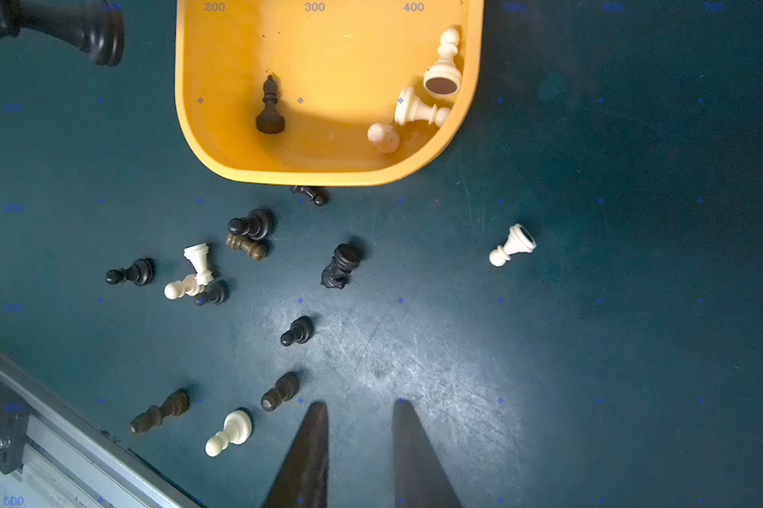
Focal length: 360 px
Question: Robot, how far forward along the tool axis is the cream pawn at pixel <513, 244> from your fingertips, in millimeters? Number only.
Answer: 109

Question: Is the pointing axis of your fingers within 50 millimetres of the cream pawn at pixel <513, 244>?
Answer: nope

